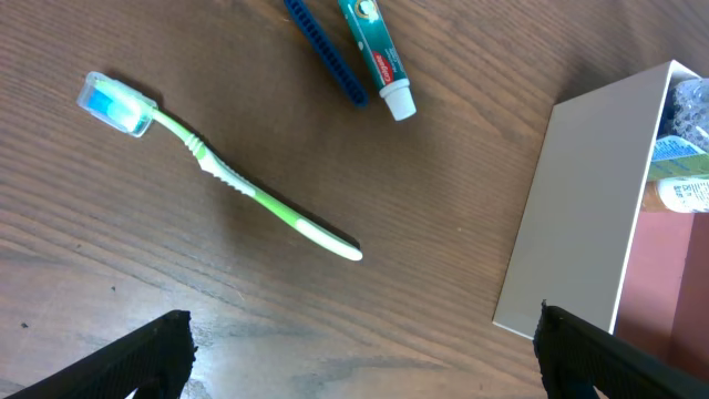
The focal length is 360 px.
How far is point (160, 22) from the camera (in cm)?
22.0
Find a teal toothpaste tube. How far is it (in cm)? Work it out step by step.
Position in the image: (402, 100)
Endpoints: (366, 61), (394, 49)
Size in pixels = √((394 − 366)² + (61 − 49)²) = 30 px
Real size ≈ 2.1 cm
Depth = focal length × real size ÷ size in pixels = 360 × 2.1 ÷ 30 = 25.2 cm
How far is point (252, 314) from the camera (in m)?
0.224
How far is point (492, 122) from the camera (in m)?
0.286
